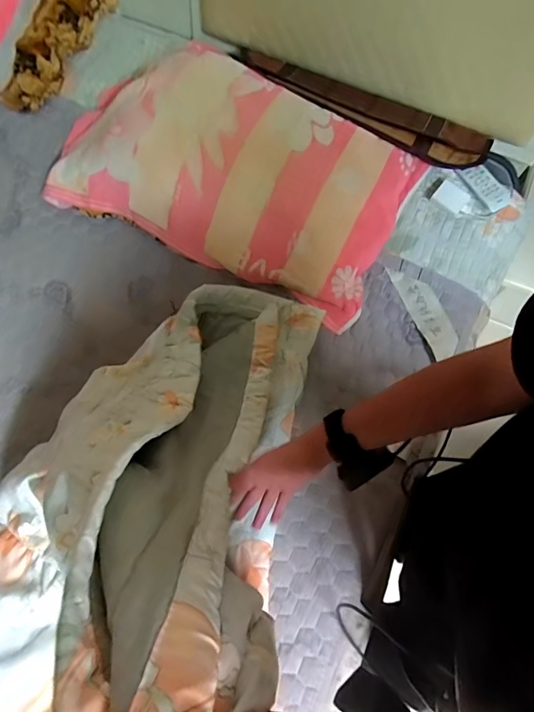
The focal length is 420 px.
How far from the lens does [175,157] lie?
750mm

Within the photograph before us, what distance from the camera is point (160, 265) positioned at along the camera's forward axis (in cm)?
78.7

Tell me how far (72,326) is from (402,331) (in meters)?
0.58

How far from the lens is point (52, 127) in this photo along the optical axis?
853mm

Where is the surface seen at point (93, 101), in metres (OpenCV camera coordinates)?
(-0.361, -0.529, 0.885)

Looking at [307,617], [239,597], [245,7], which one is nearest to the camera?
[239,597]

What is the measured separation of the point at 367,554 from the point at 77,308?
0.64 m

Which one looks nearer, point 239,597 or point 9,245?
point 239,597

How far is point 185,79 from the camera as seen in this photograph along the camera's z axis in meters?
0.74

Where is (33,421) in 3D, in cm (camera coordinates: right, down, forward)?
(-39.9, 11.2, 72.5)

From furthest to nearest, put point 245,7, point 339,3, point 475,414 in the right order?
point 245,7 > point 339,3 > point 475,414

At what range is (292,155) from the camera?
0.76 meters

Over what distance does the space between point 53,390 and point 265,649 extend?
0.58 m

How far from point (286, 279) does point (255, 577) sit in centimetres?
48.9

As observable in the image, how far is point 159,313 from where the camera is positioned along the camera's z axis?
781 mm

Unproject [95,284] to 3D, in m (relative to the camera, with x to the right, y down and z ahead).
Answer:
(-0.315, -0.131, 0.779)

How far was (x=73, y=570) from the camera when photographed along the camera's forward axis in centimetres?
23.3

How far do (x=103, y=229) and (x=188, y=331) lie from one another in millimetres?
308

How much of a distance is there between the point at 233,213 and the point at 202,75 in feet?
0.77

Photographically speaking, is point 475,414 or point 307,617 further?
point 307,617

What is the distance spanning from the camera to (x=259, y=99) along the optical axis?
0.77 meters

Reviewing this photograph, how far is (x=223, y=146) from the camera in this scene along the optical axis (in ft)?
2.48

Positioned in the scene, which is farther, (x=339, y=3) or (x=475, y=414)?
(x=339, y=3)
